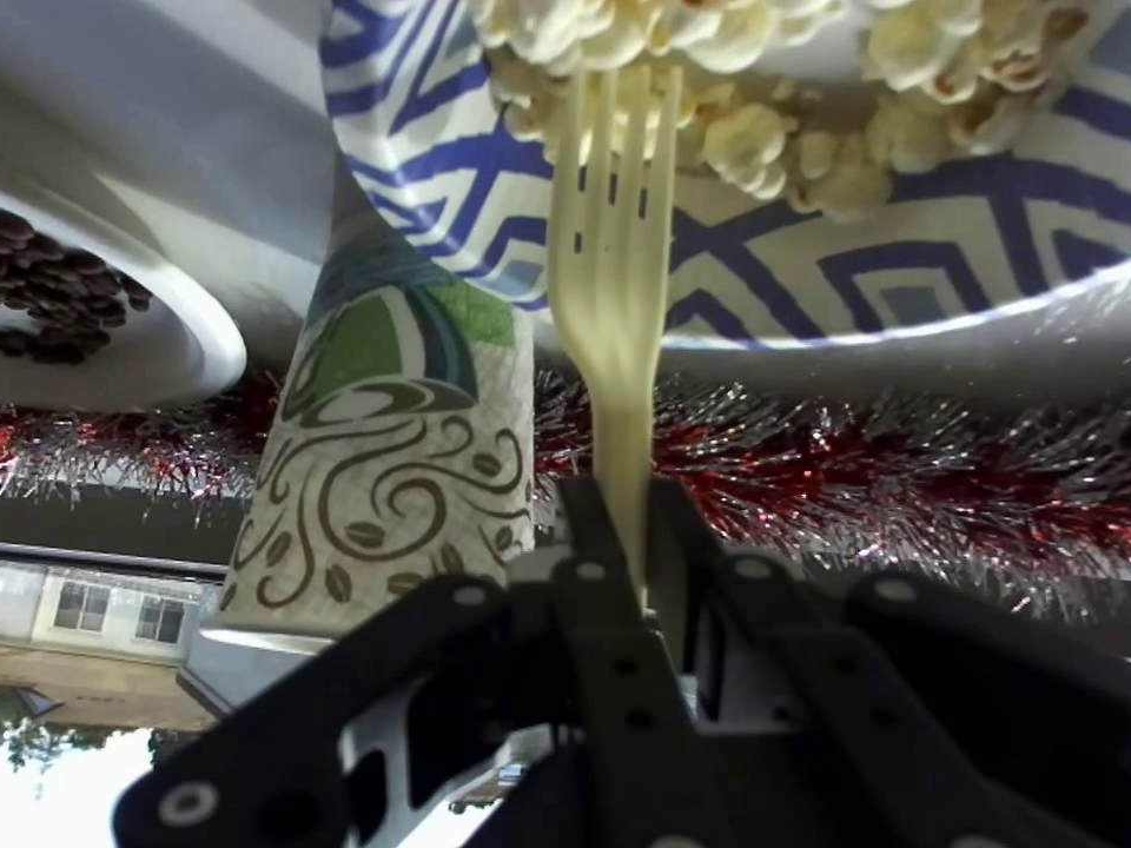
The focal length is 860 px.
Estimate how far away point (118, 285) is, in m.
0.288
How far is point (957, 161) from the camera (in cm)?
16.6
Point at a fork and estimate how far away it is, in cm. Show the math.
Position in the image: (608, 231)
Endpoints: (555, 324), (662, 331)
Apparent size = sqrt((662 - 555)^2 + (331 - 324)^2) = 107 px
Physical size: about 2.0 cm
Distance = focal length * physical size / apparent size = 860 * 2.0 / 107 = 16.1 cm
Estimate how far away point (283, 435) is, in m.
0.214
